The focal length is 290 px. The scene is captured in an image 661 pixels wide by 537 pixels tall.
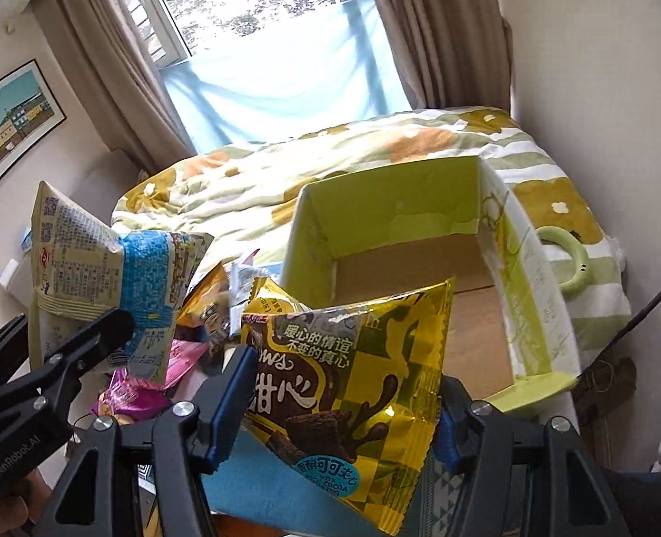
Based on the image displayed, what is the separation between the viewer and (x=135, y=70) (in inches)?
38.17

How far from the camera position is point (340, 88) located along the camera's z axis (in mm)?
1286

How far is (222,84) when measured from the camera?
4.150ft

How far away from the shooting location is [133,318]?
110 millimetres

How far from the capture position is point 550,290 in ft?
0.65

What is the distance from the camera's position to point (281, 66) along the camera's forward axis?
1206mm

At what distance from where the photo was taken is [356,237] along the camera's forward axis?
0.42 metres

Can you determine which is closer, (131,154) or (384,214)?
(384,214)

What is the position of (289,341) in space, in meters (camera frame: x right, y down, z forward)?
(-0.015, 0.027, 0.104)

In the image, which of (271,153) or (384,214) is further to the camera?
(271,153)

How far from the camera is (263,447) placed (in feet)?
0.97

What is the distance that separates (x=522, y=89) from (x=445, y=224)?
1079 millimetres

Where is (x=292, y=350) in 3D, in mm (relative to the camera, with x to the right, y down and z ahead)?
(-14, 30, 102)

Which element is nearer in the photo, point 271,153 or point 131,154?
point 271,153

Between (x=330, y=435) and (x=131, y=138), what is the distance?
5.955 ft

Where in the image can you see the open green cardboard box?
(534, 285)

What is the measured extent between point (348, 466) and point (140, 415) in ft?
1.34

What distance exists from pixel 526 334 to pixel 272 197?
34.79 inches
